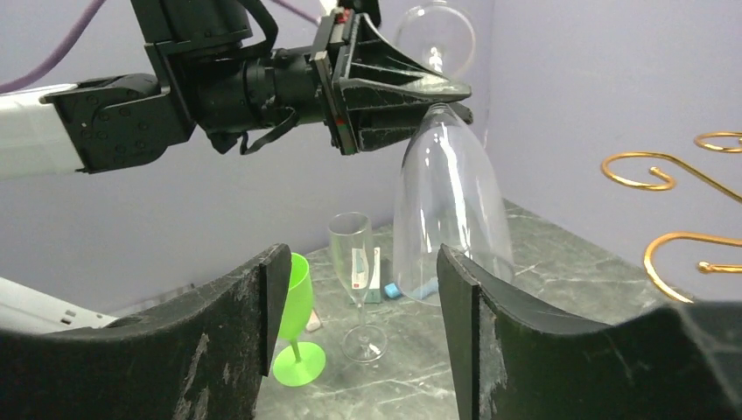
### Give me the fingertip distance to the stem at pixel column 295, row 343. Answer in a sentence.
It measures 41.3 cm.

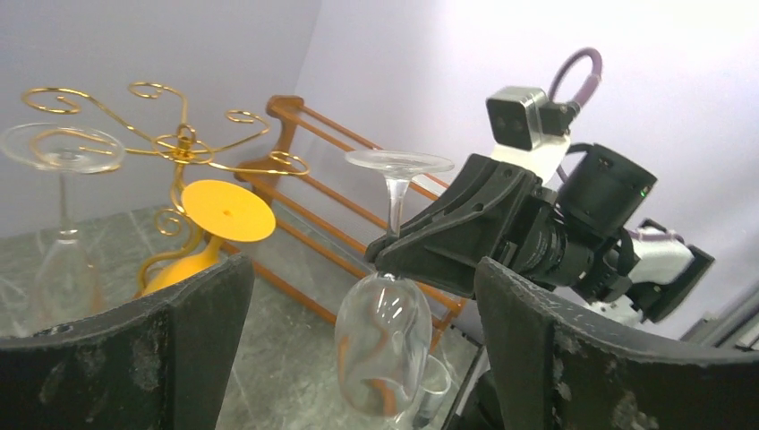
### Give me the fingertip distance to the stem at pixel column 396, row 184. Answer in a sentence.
It measures 10.1 cm.

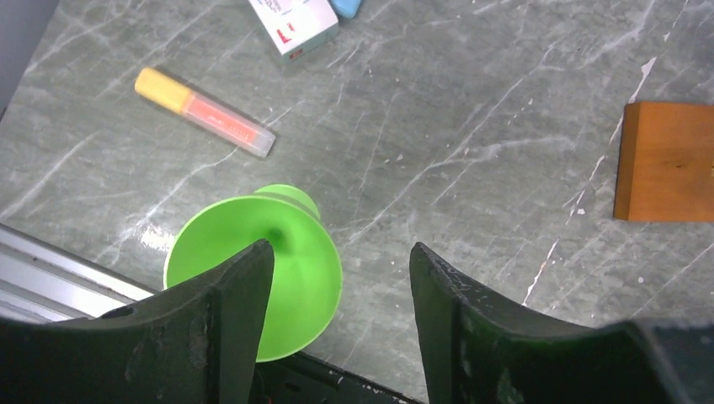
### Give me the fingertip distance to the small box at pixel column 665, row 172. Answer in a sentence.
It measures 39.2 cm.

